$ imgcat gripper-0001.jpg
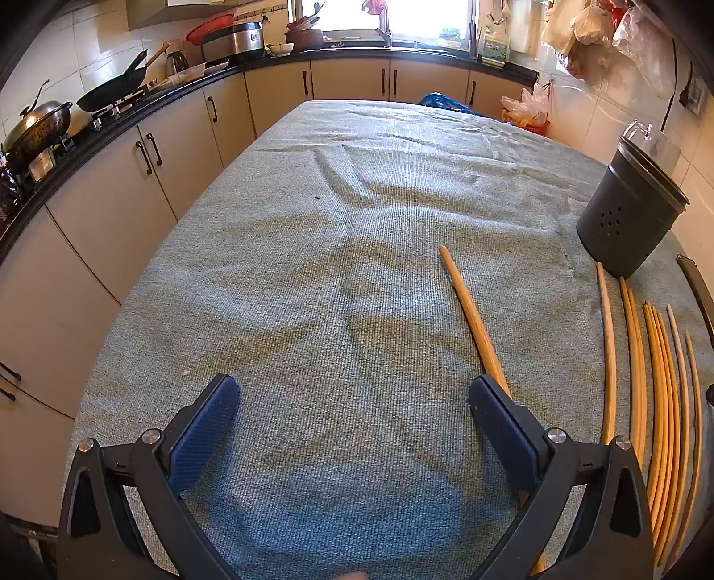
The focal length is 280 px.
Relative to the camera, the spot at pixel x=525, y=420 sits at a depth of 7.1 centimetres.
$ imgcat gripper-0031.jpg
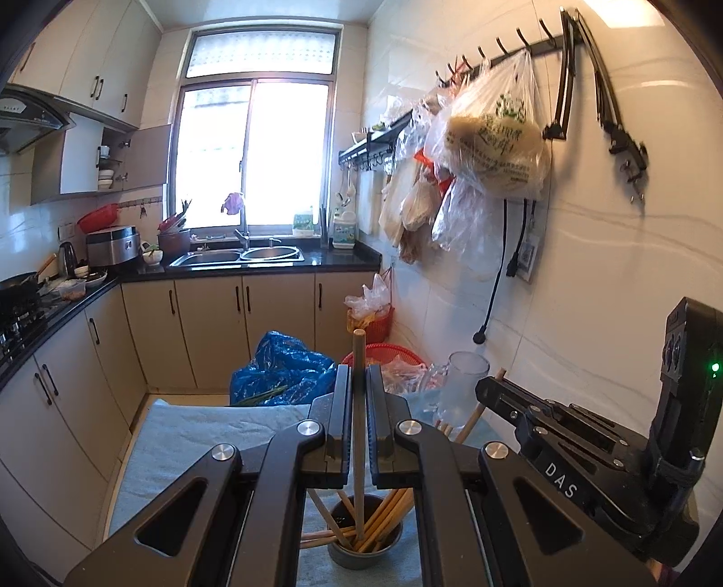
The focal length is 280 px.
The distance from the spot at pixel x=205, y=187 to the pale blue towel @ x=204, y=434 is 175.8 centimetres.
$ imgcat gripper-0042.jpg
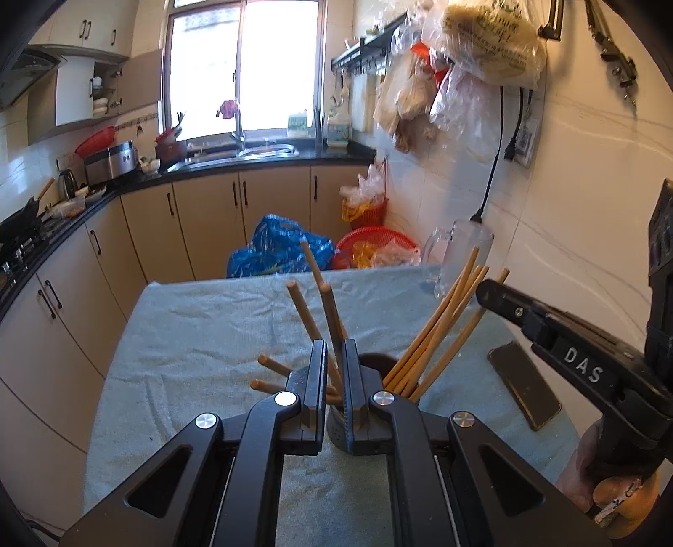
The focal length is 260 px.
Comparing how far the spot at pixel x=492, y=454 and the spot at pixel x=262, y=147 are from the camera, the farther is the spot at pixel x=262, y=147.
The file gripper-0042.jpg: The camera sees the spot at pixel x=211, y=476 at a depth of 5.0 centimetres.
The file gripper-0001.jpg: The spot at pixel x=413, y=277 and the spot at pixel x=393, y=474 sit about 10.2 centimetres from each other.
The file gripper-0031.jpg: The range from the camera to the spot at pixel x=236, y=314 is 132.3 centimetres.
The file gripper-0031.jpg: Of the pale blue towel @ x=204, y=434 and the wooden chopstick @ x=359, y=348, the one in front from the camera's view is the wooden chopstick.
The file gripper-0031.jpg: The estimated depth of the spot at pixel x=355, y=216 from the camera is 171.7 centimetres.
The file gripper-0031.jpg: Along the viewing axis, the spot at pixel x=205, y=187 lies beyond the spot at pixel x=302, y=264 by 24.1 centimetres.
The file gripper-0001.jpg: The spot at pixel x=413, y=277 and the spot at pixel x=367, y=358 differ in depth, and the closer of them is the spot at pixel x=367, y=358.
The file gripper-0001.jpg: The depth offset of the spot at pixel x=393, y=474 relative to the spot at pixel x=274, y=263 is -6.4 centimetres.
